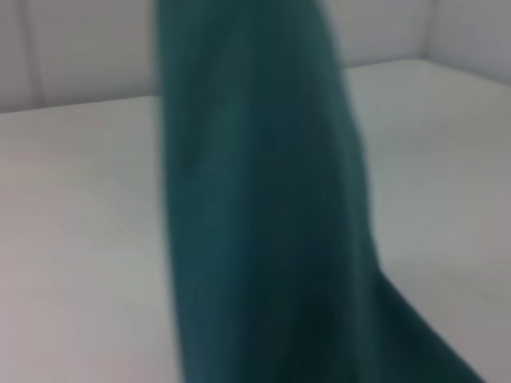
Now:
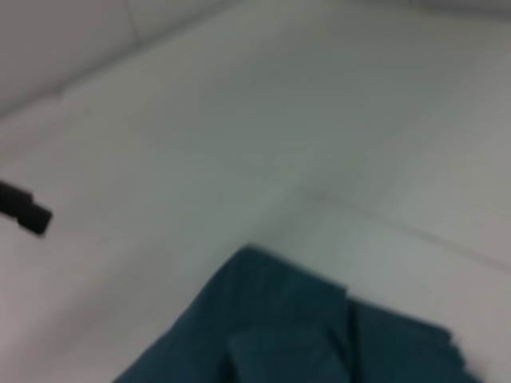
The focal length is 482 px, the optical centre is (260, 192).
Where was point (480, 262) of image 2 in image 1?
out of view
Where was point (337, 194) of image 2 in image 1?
out of view
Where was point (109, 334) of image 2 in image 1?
out of view
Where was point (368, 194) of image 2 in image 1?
out of view
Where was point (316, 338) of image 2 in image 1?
out of view
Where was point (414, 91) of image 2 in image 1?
out of view
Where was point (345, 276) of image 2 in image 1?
out of view
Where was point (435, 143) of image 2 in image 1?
out of view
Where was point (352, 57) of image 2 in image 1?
out of view
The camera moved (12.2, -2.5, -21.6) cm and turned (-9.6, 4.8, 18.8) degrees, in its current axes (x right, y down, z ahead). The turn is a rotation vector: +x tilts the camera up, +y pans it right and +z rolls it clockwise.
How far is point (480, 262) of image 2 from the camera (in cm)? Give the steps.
Match in image 1: out of view, so can't triangulate
Depth by eye ~ 43.5 cm
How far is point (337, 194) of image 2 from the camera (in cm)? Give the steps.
Match in image 1: out of view, so can't triangulate
Depth by eye ~ 54.0 cm
